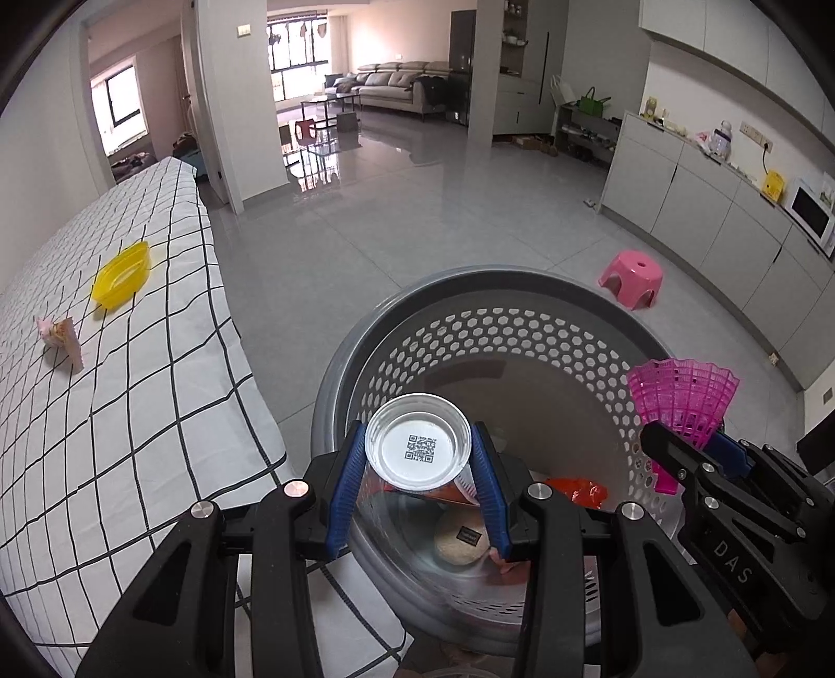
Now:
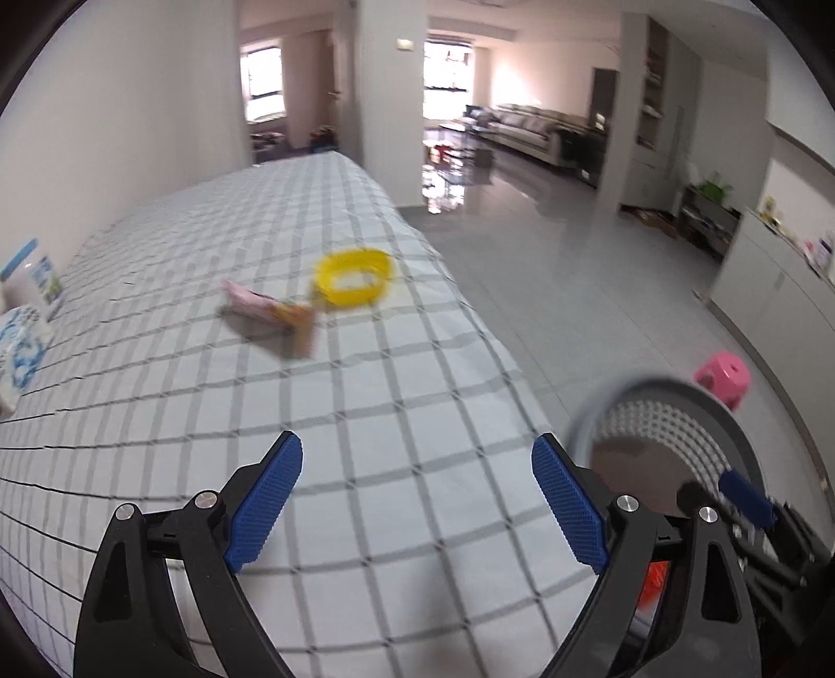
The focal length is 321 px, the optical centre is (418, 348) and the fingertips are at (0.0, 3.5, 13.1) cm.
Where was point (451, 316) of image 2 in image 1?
[190, 281]
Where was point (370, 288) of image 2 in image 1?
[131, 282]
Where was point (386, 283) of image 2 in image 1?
[147, 272]
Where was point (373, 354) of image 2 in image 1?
[122, 347]
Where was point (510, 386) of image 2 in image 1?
[219, 335]
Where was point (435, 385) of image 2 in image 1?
[160, 361]
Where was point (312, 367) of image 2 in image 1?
[84, 376]
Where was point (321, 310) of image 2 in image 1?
[100, 318]
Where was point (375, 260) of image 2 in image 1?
[141, 253]
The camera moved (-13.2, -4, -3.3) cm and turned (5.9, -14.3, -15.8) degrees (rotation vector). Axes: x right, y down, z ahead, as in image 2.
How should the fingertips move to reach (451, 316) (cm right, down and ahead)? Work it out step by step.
In image 1: (190, 281)
Lens distortion: too large to triangulate
Estimated depth ≈ 27.3 cm
Right of the camera = (x - centre x) · depth / focal length = (451 - 418) · 27.3 / 321 = 2.8 cm
Down from the camera = (y - centre y) · depth / focal length = (316 - 348) · 27.3 / 321 = -2.7 cm
From the fingertips = (right, down, depth) - fingertips = (2.8, -2.7, 27.3) - (0.0, 3.5, 13.1) = (2.8, -6.2, 14.2) cm
Is that point where the fingertips would close? no
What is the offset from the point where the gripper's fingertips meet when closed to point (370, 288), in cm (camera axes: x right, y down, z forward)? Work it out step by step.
In image 1: (131, 282)
Lens distortion: too large to triangulate
Estimated depth ≈ 28.0 cm
Right of the camera = (x - centre x) · depth / focal length = (370 - 418) · 28.0 / 321 = -4.2 cm
Down from the camera = (y - centre y) · depth / focal length = (288 - 348) · 28.0 / 321 = -5.2 cm
From the fingertips = (right, down, depth) - fingertips = (-4.2, -5.2, 28.0) - (0.0, 3.5, 13.1) = (-4.2, -8.7, 14.9) cm
Is that point where the fingertips would close? no
